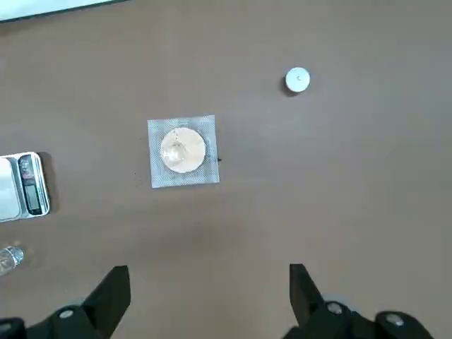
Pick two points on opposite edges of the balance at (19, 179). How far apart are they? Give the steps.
Physical size: about 14.8 cm
Edge pixels: (16, 154), (25, 218)
Size in pixels = sqrt((25 - 16)^2 + (218 - 154)^2) = 65 px
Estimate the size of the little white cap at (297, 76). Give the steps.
Physical size: about 5.2 cm
Edge pixels: (297, 67), (297, 92)
Size in pixels = 92 - 67 = 25 px
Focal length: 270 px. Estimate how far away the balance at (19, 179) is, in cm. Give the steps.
Depth = focal length * physical size / size in pixels = 270 * 14.8 / 65 = 61.5 cm
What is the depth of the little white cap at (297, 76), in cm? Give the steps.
Depth = focal length * physical size / size in pixels = 270 * 5.2 / 25 = 56.2 cm
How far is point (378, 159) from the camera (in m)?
0.627
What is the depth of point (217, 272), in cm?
64.9
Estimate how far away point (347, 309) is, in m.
0.095
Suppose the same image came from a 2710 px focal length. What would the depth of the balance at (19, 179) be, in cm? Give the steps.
Depth = focal length * physical size / size in pixels = 2710 * 14.8 / 65 = 617.0 cm
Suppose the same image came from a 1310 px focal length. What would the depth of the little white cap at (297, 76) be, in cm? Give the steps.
Depth = focal length * physical size / size in pixels = 1310 * 5.2 / 25 = 272.5 cm
